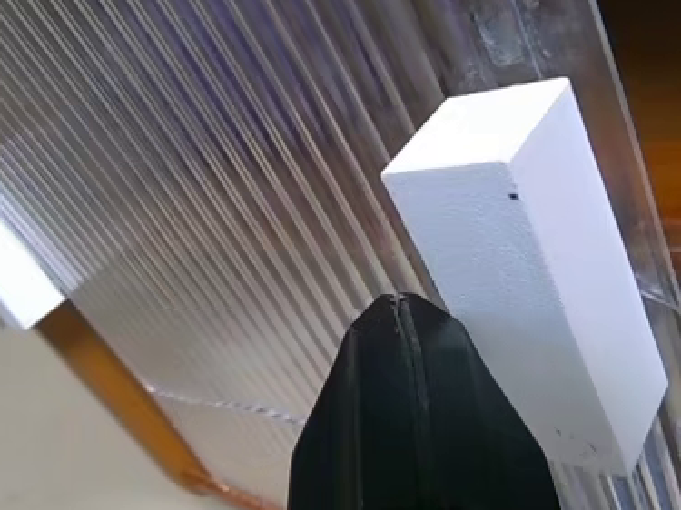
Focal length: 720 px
Prompt: Report the depth value at the spot at pixel (454, 144). Give it in cm. Round it. Write numbers in words.
Response: nine centimetres

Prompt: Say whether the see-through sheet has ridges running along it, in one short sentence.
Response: Yes, the see-through sheet has many parallel ridges.

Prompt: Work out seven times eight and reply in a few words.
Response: It is fifty-six.

Prompt: Distance from the spot at pixel (654, 372) to the spot seen at (532, 262)? Give it in cm. Round it. Write numbers in words.
Response: three centimetres

Prompt: What's the length of the vector from the spot at pixel (474, 313) to the spot at pixel (454, 144)? Give it in cm. Round it. Write numbers in words.
Response: two centimetres

Prompt: distance camera the spot seen at (532, 262)
Give it in cm. Round it. Write numbers in words.
Response: eight centimetres

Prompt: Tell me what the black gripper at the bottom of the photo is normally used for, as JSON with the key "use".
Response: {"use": "grasping and holding objects"}

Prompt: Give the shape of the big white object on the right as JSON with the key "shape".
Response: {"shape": "rectangular block"}

